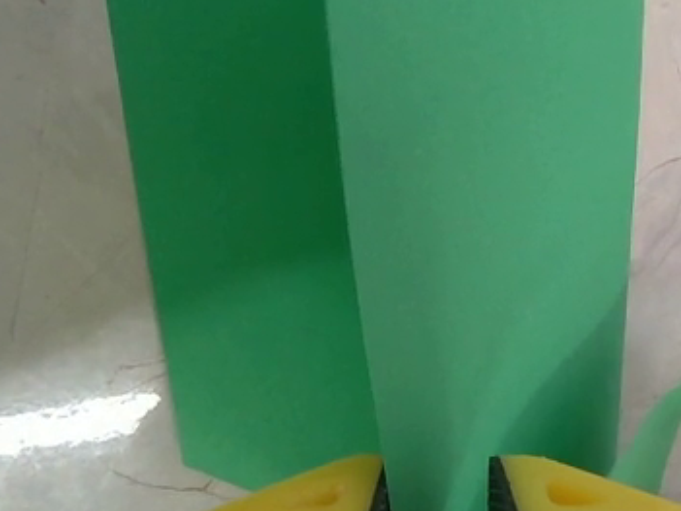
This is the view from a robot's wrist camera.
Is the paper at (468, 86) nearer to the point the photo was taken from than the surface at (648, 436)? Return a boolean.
True

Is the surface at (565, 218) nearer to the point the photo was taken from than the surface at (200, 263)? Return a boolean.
False

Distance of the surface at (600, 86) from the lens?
137 millimeters.

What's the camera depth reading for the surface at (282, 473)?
136 millimeters.

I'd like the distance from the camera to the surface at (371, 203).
125 millimeters.

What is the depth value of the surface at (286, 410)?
132 millimeters.

